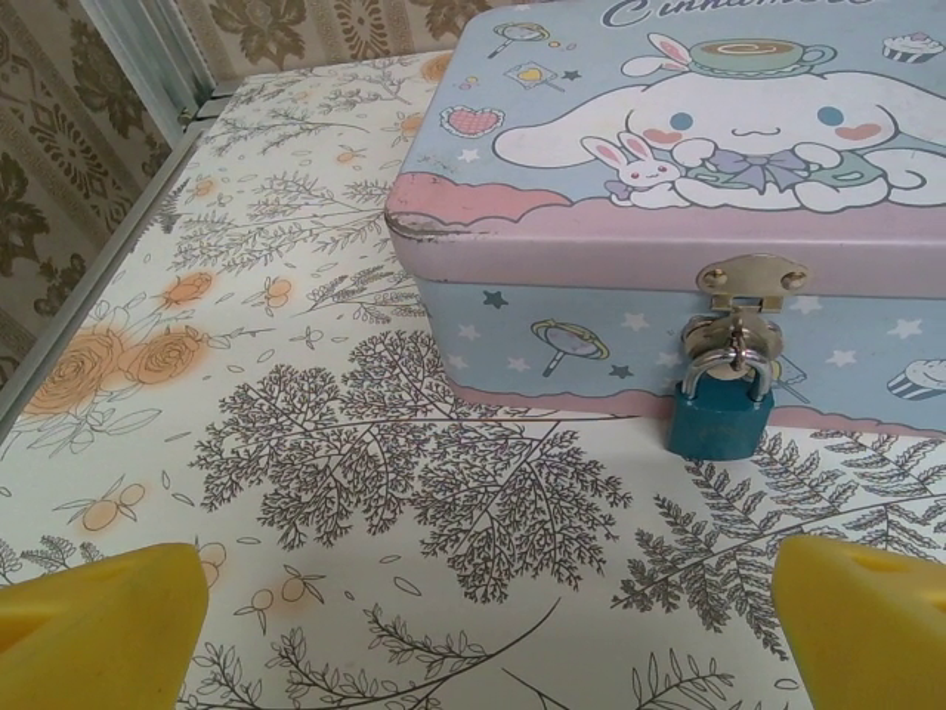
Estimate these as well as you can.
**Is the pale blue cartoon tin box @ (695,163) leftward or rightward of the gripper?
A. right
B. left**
A.

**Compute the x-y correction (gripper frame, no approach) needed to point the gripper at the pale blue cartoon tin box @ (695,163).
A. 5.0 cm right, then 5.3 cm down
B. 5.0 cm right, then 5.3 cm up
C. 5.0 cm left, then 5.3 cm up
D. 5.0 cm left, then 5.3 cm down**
B.

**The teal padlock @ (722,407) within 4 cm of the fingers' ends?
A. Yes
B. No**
B.

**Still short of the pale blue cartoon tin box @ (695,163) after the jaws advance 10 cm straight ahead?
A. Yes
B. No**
B.

